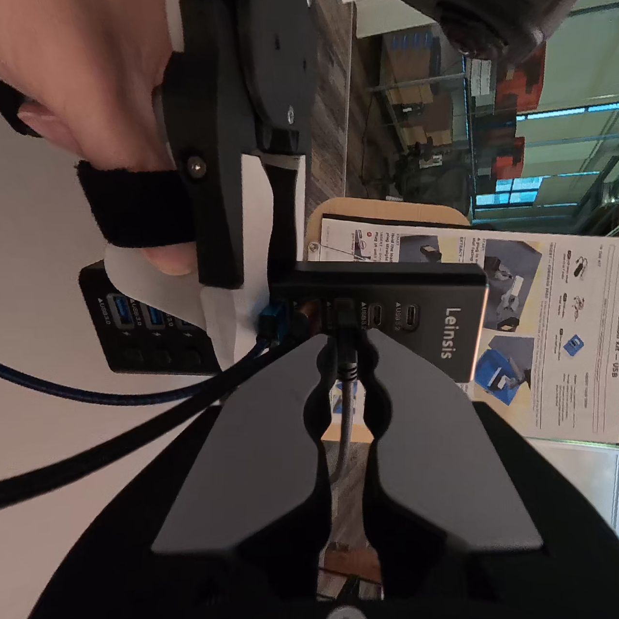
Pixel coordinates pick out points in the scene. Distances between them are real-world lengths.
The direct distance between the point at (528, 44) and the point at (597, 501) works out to 452 centimeters.
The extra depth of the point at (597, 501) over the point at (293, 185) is 303 centimeters.
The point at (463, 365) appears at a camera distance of 16 centimeters.
